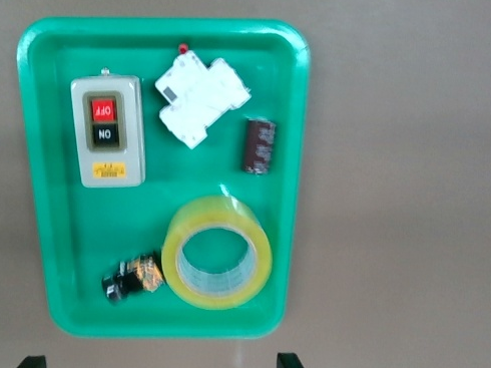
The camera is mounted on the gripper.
**Is the statement that the tape located at column 223, row 290 outsizes the green tray located at column 90, row 228 in real life untrue?**
Yes

**Which should you avoid if you want the larger object, the green tray located at column 90, row 228 or the tape located at column 223, row 290?**
The tape

